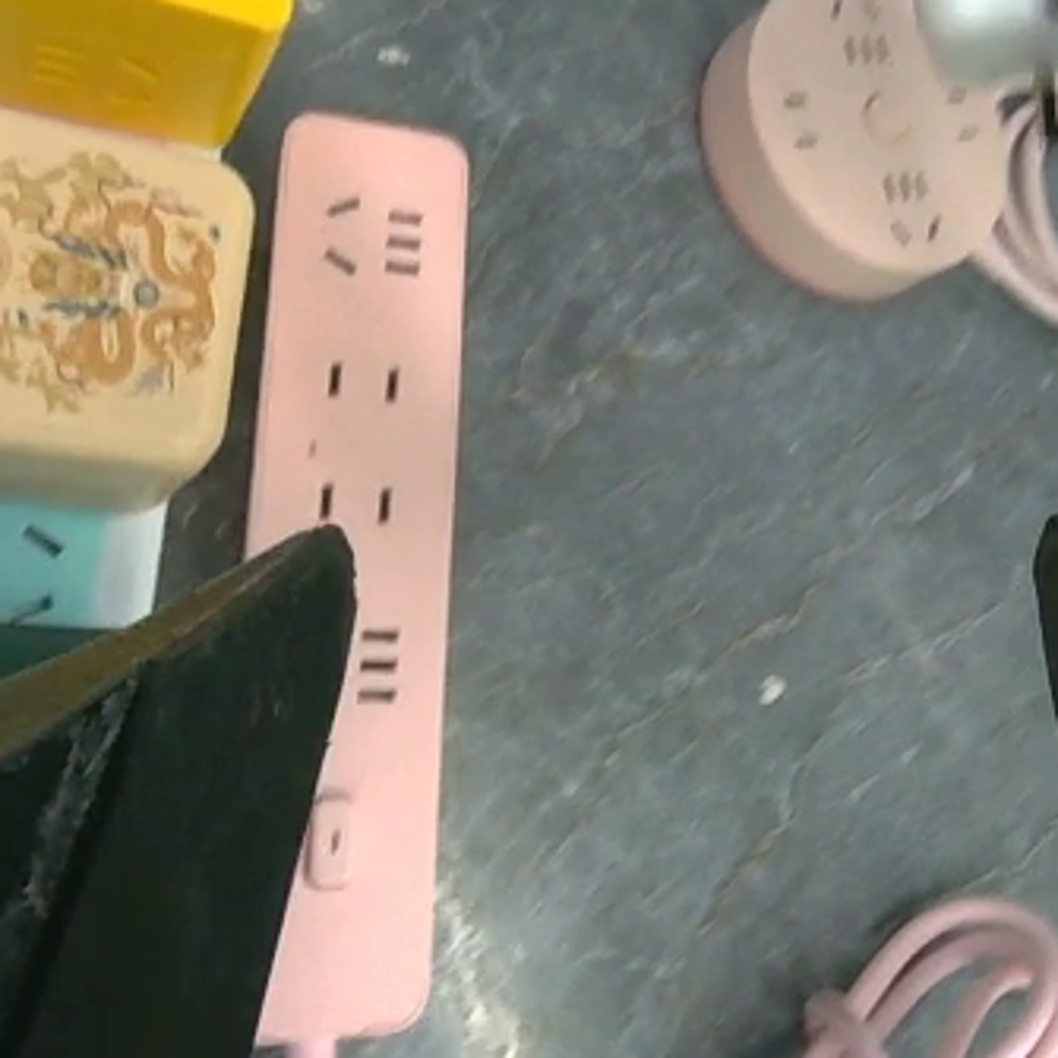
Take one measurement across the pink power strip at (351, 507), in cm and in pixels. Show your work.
Actual size ≈ 19.9 cm
Edge pixels: (324, 1037), (371, 126)
Size in the image = √((371 − 324)² + (1037 − 126)²) = 912 px
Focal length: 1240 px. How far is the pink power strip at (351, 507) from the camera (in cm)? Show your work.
Distance = focal length × actual size ÷ size in the image = 1240 × 19.9 ÷ 912 = 27.1 cm
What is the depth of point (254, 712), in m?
0.117
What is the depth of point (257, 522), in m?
0.263
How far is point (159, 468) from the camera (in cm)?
20.4
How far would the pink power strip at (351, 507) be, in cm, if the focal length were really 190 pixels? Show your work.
Distance = focal length × actual size ÷ size in the image = 190 × 19.9 ÷ 912 = 4.1 cm
